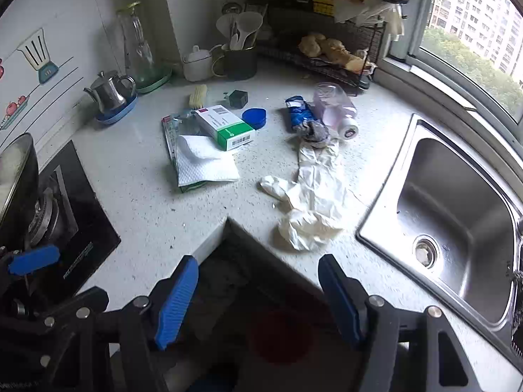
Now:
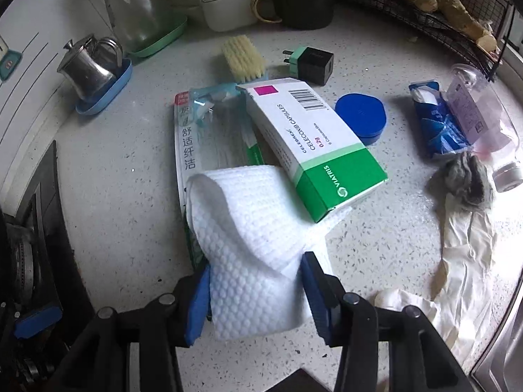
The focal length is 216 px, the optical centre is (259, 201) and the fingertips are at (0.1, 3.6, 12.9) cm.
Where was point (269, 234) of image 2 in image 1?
[202, 151]
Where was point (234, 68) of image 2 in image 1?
[190, 102]
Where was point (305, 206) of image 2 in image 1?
[220, 146]
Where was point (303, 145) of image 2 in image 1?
[217, 124]
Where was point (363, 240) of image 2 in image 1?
[253, 161]
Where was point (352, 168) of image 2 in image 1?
[237, 128]
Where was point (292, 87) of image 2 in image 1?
[215, 107]
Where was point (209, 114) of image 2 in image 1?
[182, 124]
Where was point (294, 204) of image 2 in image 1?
[215, 145]
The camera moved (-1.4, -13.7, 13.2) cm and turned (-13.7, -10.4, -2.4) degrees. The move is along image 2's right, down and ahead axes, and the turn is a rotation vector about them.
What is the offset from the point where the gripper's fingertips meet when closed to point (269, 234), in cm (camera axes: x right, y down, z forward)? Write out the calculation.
Same point in image 1: (202, 151)
Lens distortion: small
Without the rotation = (202, 151) rotated by (13.7, 10.4, 2.4) degrees = (243, 93)
Parallax in y = 93 − 234 = -141 px
Pixels from centre = 93 − 201 = -108 px
Depth = (focal length × move down − pixels from centre × move ahead) / parallax = (216 × (-13.7) − (-108) × 13.2) / (-141) = (-2959.2 − (-1425.6)) / (-141) = -1533.6 / (-141) = 10.9 cm
Right of the camera = (x − centre x) × depth / focal length = (269 − 259) × 10.9 / 216 = 0.5 cm
Down from the camera = (y − centre y) × depth / focal length = (234 − 201) × 10.9 / 216 = 1.7 cm
Offset = (right, down, depth) − fingertips = (0.5, 1.7, 10.9) − (0.1, 3.6, 12.9) = (0.4, -1.9, -2.0) cm
Between the fingers? no
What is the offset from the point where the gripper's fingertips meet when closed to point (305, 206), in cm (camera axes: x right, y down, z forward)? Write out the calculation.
Same point in image 1: (220, 146)
Lens distortion: small
Without the rotation = (220, 146) rotated by (13.7, 10.4, 2.4) degrees = (262, 87)
Parallax in y = 87 − 206 = -119 px
Pixels from centre = 87 − 201 = -114 px
Depth = (focal length × move down − pixels from centre × move ahead) / parallax = (216 × (-13.7) − (-114) × 13.2) / (-119) = (-2959.2 − (-1504.8)) / (-119) = -1454.4 / (-119) = 12.2 cm
Right of the camera = (x − centre x) × depth / focal length = (305 − 259) × 12.2 / 216 = 2.6 cm
Down from the camera = (y − centre y) × depth / focal length = (206 − 201) × 12.2 / 216 = 0.3 cm
Offset = (right, down, depth) − fingertips = (2.6, 0.3, 12.2) − (0.1, 3.6, 12.9) = (2.5, -3.3, -0.7) cm
Between the fingers? no
